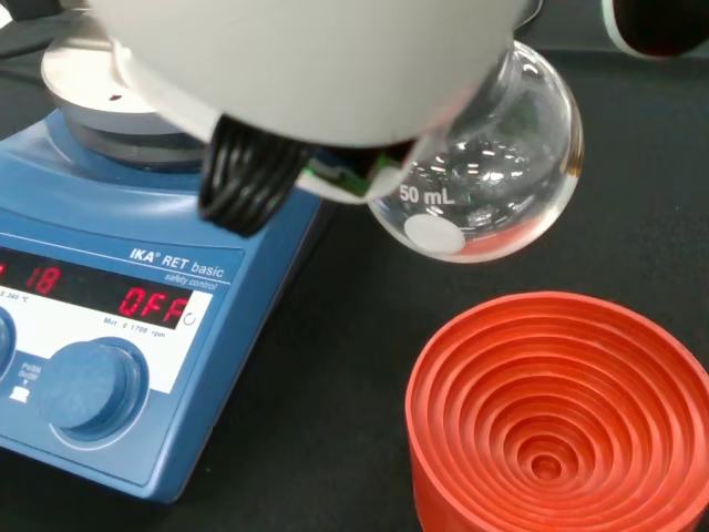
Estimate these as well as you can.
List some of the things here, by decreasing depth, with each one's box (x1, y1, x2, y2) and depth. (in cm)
1. blue hotplate stirrer: [0, 112, 319, 502]; 25.5 cm
2. red flask stand: [405, 293, 709, 532]; 23.8 cm

